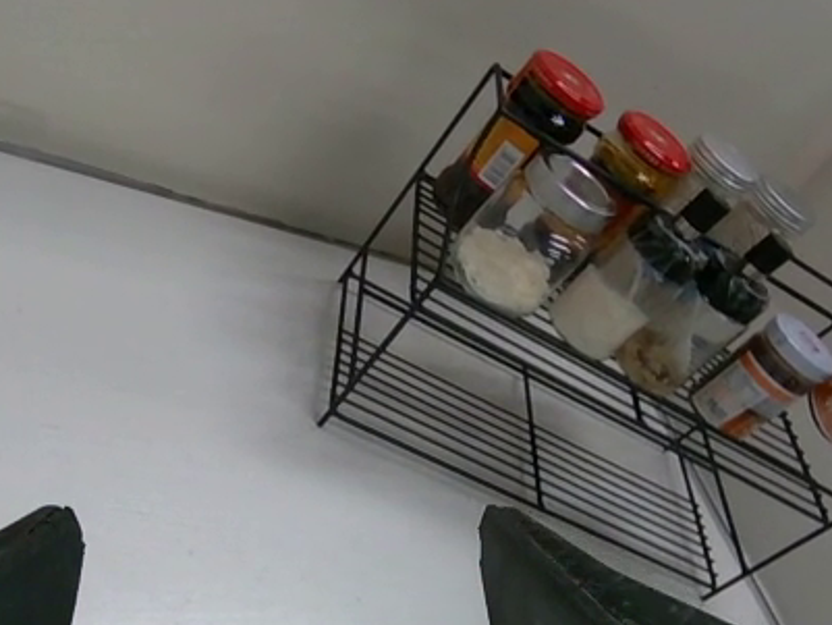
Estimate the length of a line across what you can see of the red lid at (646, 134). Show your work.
Physical size ≈ 6.4 cm
Opposite edges: (625, 113), (685, 173)
Size in the image = √((685 − 625)² + (173 − 113)²) = 85 px
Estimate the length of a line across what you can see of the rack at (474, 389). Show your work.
Physical size ≈ 51.3 cm
Opposite edges: (383, 216), (726, 586)
Size in the image = √((726 − 383)² + (586 − 216)²) = 505 px
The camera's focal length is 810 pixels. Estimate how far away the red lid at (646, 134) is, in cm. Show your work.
Distance = focal length × physical size / size in the image = 810 × 6.4 / 85 = 61.0 cm
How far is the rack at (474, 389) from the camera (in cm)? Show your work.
Distance = focal length × physical size / size in the image = 810 × 51.3 / 505 = 82.3 cm
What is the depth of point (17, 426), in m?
0.517
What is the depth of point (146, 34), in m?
0.638
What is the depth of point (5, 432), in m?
0.510
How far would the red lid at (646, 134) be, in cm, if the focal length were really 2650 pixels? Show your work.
Distance = focal length × physical size / size in the image = 2650 × 6.4 / 85 = 199.5 cm
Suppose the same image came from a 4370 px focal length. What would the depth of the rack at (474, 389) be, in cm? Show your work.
Distance = focal length × physical size / size in the image = 4370 × 51.3 / 505 = 443.9 cm
